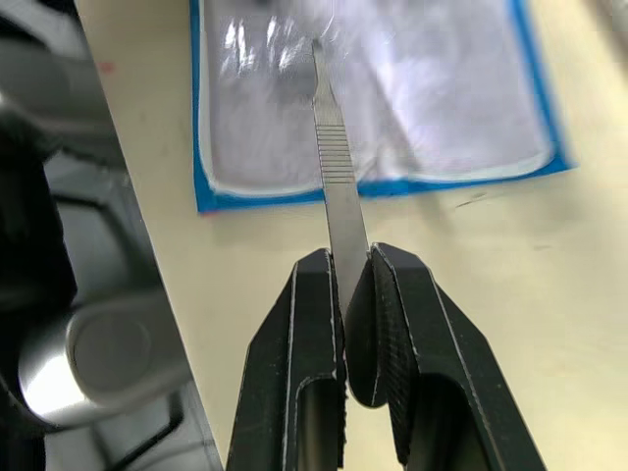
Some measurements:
- how much further back is the spot at (562,15) compared to the spot at (288,293)
[inches] Format: JSON
- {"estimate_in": 5.5}
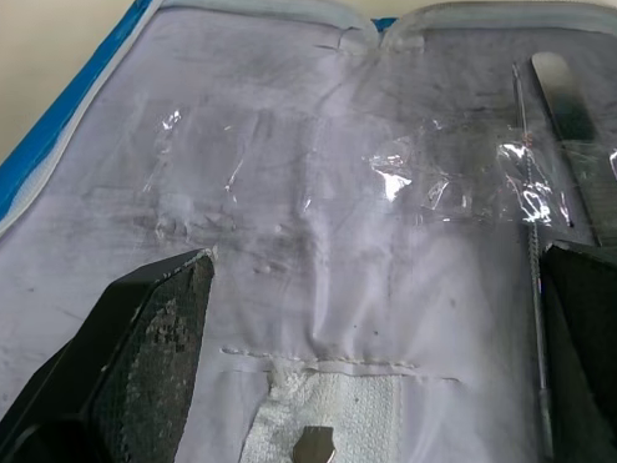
- how much further back is the spot at (612,58) compared to the opened pack located at (345,200)
[inches] Format: JSON
- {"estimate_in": 1.3}
